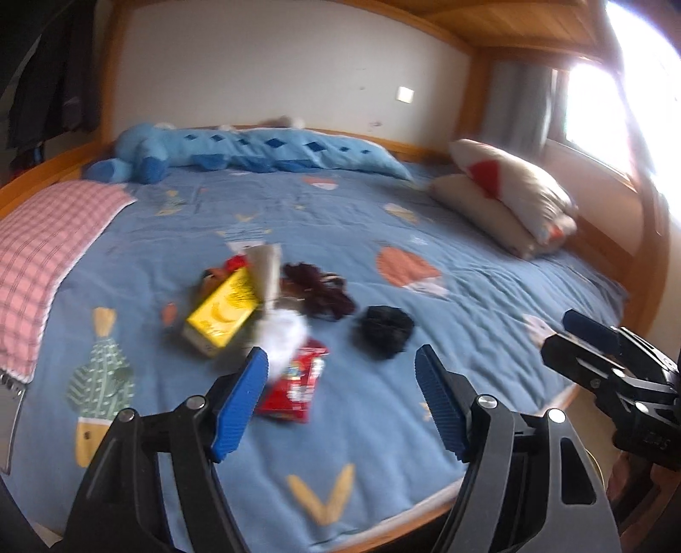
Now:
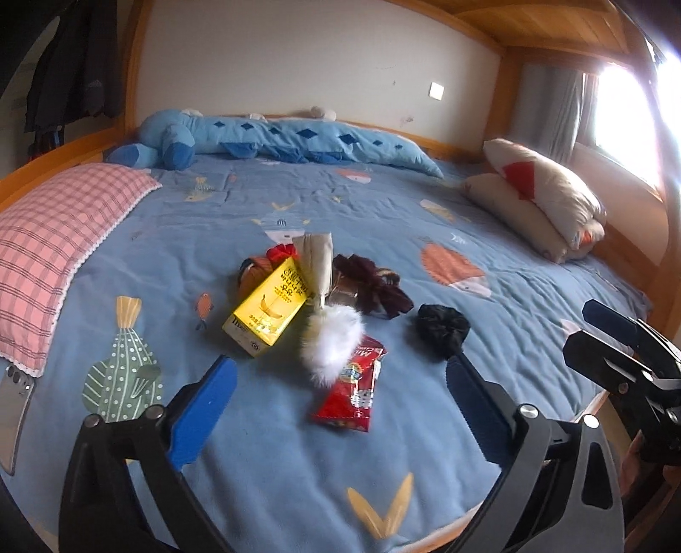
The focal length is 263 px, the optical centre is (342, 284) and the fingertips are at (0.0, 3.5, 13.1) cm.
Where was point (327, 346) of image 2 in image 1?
[267, 347]
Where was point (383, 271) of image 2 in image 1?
[329, 276]
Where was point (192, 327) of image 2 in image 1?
[158, 334]
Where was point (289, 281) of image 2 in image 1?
[241, 289]
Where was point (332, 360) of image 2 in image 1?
[272, 359]
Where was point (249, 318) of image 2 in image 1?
[200, 323]
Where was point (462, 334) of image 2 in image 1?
[405, 333]
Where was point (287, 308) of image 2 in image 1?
[237, 313]
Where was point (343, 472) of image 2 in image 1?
[285, 461]
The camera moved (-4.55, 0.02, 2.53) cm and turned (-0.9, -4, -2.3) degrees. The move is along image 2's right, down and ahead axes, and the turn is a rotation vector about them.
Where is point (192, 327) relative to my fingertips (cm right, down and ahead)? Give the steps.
In image 1: (158, 334)
Lens distortion: too large to triangulate
Depth ≈ 26.3 cm
Right of the camera ≈ -17.2 cm
Down from the camera ≈ 5.0 cm
From the fingertips = (right, down, depth) − fingertips = (-17.2, 5.0, 26.3) − (0.0, 3.5, 13.1) = (-17.2, 1.5, 13.2) cm
Would the fingertips close on that exact spot? no
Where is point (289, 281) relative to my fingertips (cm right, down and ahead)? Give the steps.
In image 1: (241, 289)
Lens distortion: too large to triangulate
Depth ≈ 29.2 cm
Right of the camera = (x − centre x) × depth / focal length = (289 − 342) × 29.2 / 263 = -5.9 cm
Down from the camera = (y − centre y) × depth / focal length = (281 − 284) × 29.2 / 263 = -0.3 cm
From the fingertips = (right, down, depth) − fingertips = (-5.9, -0.3, 29.2) − (0.0, 3.5, 13.1) = (-5.9, -3.8, 16.1) cm
Would the fingertips close on that exact spot? no
